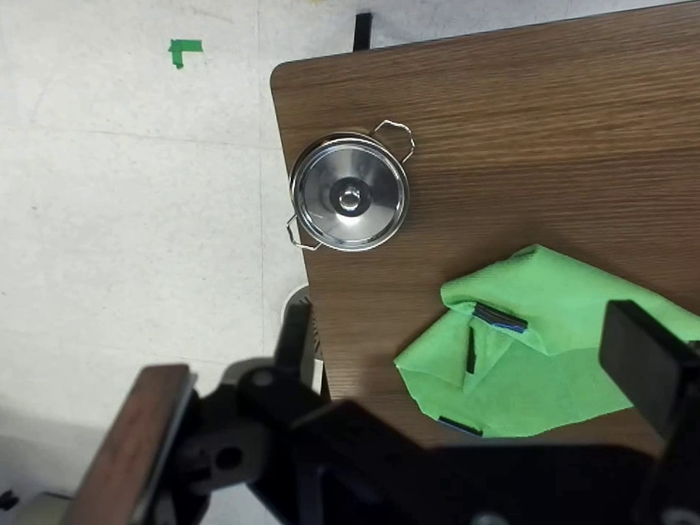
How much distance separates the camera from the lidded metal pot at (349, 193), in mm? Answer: 471 mm
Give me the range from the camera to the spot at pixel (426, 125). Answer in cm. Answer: 46.5 cm
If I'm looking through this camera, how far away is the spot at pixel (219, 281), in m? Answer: 1.496 m
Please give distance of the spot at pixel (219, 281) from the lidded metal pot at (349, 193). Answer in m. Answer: 1.092 m
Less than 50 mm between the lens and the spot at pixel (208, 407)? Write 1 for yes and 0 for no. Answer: 0
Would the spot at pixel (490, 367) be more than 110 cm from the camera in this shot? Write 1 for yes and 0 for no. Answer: 0
